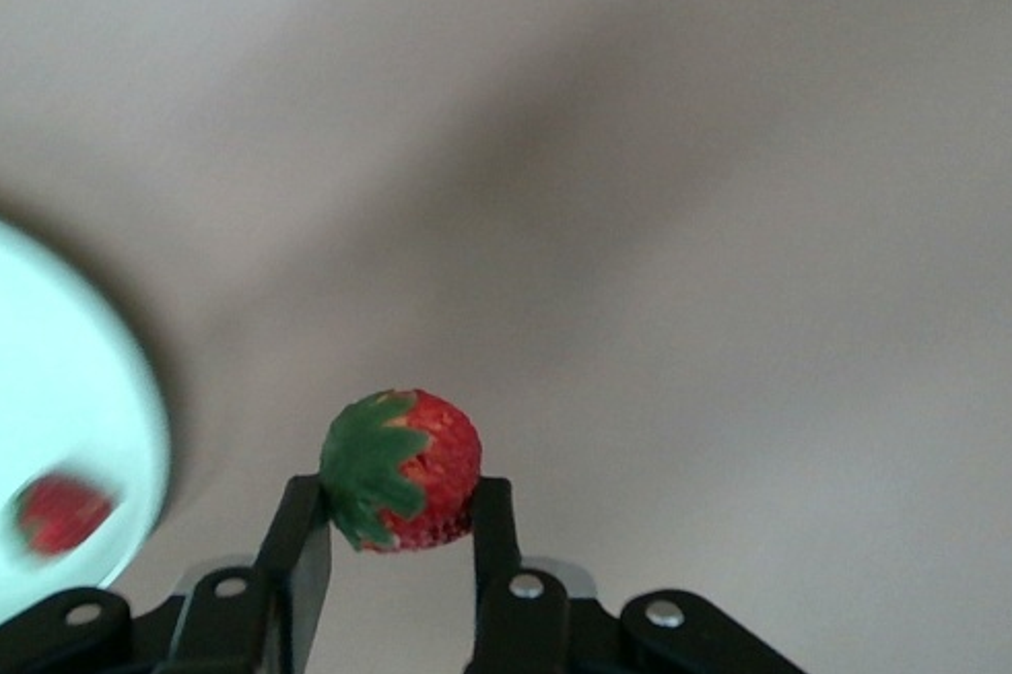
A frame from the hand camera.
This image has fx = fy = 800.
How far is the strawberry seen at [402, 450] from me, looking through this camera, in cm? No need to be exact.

Maybe 15 cm.

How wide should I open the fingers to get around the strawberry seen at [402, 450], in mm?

I'd put it at 31 mm.

